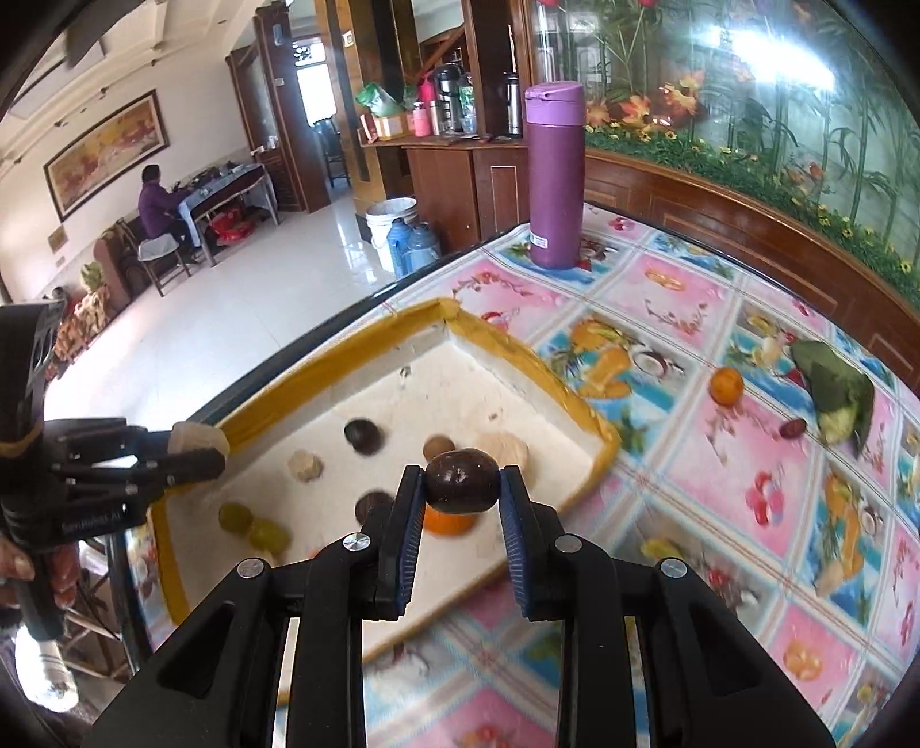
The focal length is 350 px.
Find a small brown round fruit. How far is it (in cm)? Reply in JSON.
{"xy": [461, 481], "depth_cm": 11.2}
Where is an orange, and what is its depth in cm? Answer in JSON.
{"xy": [726, 385], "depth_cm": 22.3}
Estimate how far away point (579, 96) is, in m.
0.242
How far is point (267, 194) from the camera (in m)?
2.869
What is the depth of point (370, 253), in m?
2.200
